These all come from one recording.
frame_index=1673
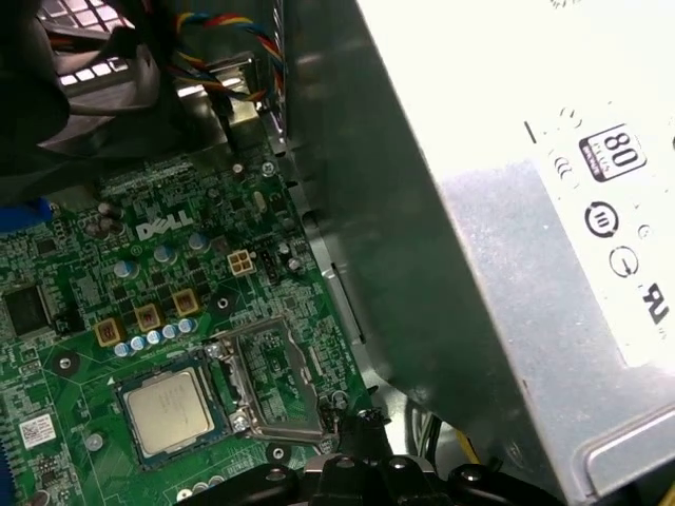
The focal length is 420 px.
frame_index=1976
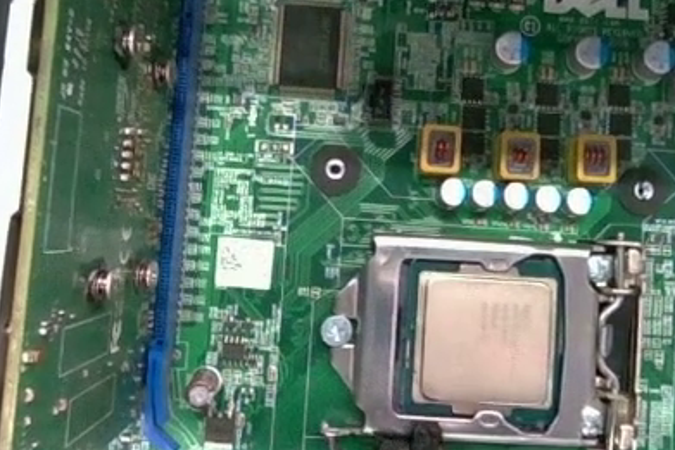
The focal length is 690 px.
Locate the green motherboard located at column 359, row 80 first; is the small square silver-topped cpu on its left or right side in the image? Right
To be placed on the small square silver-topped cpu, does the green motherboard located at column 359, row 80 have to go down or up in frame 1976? Down
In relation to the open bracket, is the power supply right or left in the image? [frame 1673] Right
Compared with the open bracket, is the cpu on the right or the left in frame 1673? Left
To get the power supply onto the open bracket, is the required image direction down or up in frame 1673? Down
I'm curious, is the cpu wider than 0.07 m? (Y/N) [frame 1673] N
